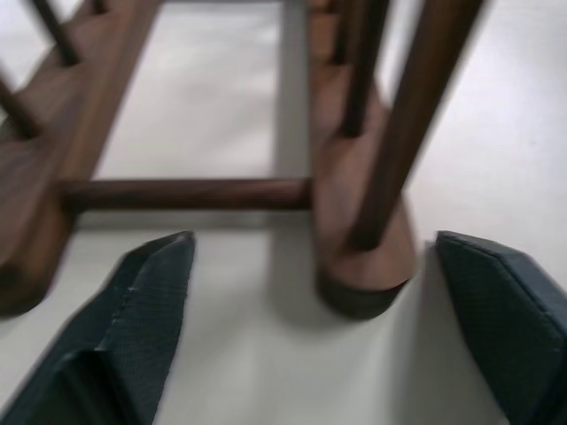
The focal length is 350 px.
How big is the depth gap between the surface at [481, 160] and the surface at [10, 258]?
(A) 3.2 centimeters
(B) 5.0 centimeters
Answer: A
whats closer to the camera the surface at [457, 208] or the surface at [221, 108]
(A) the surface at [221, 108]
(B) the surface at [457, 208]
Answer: B
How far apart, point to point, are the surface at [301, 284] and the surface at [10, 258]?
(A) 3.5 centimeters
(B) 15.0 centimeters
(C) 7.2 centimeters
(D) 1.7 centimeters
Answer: C
